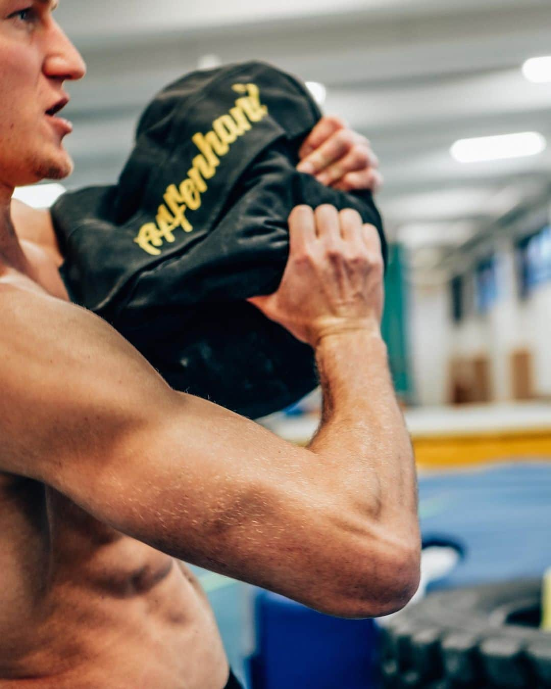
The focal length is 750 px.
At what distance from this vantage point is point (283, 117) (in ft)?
3.96

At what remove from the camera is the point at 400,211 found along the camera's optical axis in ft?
40.2

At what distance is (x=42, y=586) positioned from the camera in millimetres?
950

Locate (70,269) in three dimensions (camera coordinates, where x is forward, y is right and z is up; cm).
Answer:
(113, -31, 11)

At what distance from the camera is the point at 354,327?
1.09 m

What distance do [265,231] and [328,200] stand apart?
5.6 inches

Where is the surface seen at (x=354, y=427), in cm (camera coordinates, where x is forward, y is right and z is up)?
(94, 10, -10)

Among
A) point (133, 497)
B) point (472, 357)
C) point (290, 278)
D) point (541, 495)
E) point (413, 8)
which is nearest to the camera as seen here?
point (133, 497)

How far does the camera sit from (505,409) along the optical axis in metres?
9.37

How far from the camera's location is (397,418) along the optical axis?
3.25ft

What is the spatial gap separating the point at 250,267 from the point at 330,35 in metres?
5.20

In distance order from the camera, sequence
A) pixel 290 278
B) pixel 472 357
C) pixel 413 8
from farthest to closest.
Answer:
pixel 472 357, pixel 413 8, pixel 290 278

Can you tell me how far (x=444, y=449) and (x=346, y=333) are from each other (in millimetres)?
4931

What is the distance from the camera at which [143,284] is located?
1.04m

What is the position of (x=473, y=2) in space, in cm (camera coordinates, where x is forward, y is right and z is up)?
(530, 139, 241)

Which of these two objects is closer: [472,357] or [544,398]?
[544,398]

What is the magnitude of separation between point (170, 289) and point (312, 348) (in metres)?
0.25

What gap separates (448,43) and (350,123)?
1.88 m

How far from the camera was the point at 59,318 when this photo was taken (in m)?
0.85

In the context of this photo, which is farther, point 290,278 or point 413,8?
point 413,8

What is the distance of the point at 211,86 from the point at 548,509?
2504 mm

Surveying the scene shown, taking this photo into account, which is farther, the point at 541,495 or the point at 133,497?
the point at 541,495

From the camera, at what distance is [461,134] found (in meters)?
8.41
